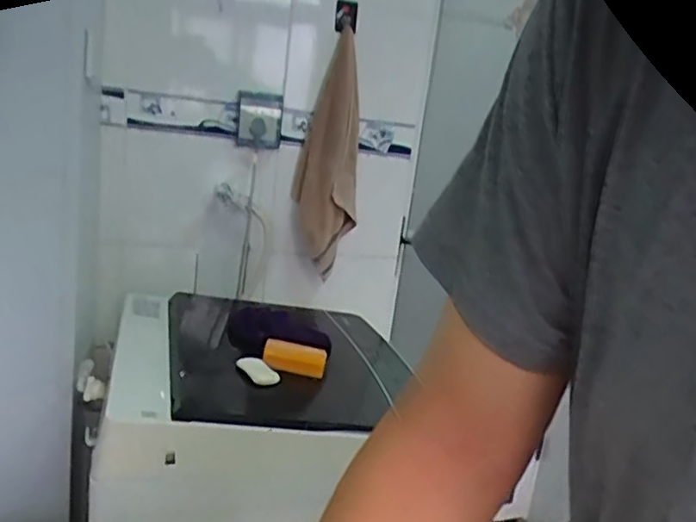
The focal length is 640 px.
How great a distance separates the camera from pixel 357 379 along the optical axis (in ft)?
5.598

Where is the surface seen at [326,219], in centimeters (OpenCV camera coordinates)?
(-5.2, -9.9, 151.7)

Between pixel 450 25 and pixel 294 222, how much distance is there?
0.705 m

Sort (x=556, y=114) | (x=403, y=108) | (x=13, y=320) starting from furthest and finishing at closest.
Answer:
(x=403, y=108)
(x=13, y=320)
(x=556, y=114)

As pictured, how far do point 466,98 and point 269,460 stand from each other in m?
1.206

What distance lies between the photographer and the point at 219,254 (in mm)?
1517

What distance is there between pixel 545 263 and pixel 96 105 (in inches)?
43.27

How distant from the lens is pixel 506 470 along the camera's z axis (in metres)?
0.372

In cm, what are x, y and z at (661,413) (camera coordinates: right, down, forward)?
(12.6, 6.1, 25.7)

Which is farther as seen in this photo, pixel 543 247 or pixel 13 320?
pixel 13 320

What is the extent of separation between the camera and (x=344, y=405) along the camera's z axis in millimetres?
1687

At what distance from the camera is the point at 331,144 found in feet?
4.783

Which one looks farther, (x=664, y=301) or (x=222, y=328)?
(x=222, y=328)

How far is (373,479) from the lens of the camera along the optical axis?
1.193 feet

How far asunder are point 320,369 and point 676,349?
942 mm

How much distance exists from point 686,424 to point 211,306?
4.388 feet

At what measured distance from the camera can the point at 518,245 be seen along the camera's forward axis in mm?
308

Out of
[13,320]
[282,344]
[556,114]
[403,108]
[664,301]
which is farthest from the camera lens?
[403,108]

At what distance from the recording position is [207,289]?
149.8cm

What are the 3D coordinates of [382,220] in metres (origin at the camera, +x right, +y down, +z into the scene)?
(0.092, -0.107, 1.685)

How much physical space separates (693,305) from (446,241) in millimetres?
145

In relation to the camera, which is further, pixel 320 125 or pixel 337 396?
pixel 337 396

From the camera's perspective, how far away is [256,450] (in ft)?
3.287
